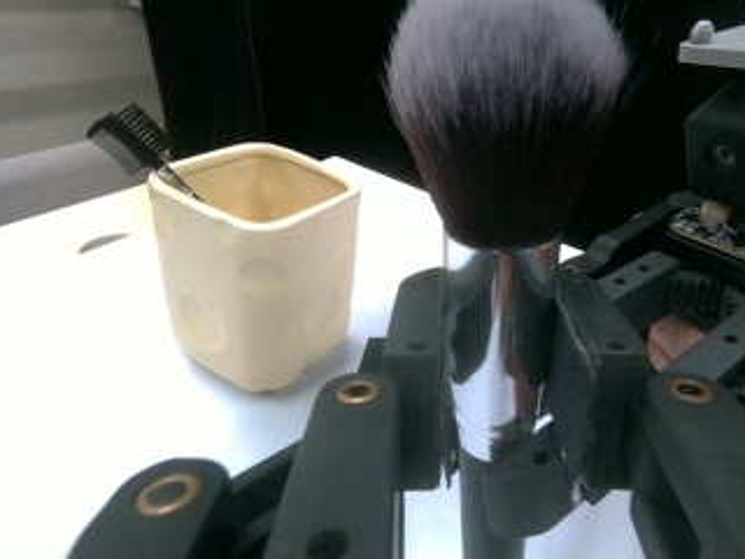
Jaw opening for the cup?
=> 9.6 cm
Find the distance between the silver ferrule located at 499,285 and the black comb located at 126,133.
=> 21.4 cm
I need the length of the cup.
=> 13.5 cm
